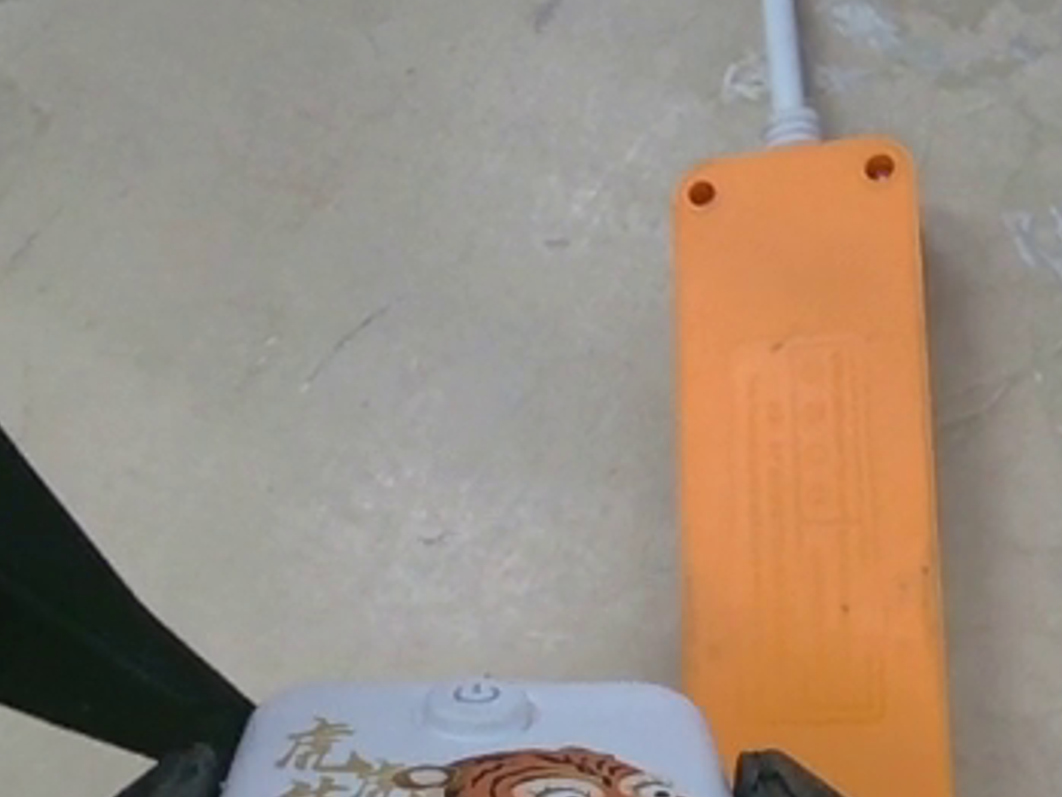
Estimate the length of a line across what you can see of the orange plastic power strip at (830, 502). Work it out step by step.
True span ≈ 4.9 cm
Opposite edges: (679, 511), (934, 497)
Span in the image = √((934 - 679)² + (511 - 497)²) = 255 px
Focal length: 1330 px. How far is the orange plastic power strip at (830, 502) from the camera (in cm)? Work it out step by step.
Depth = focal length · true span / span in the image = 1330 · 4.9 / 255 = 25.6 cm
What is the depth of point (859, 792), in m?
0.243
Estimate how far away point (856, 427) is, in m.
0.256
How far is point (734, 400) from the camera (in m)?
0.266
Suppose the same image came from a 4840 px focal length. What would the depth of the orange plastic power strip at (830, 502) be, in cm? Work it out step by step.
Depth = focal length · true span / span in the image = 4840 · 4.9 / 255 = 93.0 cm
